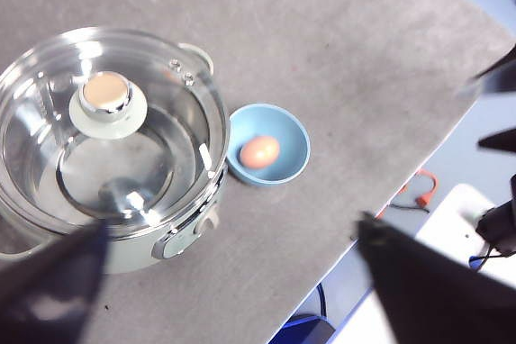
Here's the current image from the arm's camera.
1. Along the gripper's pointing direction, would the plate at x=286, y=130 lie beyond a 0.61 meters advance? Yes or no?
no
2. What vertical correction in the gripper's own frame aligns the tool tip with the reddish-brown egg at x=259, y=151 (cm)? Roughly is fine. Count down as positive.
13
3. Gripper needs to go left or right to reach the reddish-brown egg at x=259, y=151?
right
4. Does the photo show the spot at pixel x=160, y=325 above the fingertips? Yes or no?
no
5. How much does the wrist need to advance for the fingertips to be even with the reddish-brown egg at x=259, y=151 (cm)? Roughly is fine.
39
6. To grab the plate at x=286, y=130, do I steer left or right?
right
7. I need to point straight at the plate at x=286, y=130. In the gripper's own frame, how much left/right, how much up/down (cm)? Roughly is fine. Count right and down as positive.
(7, 11)
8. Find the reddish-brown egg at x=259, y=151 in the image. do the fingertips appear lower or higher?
lower
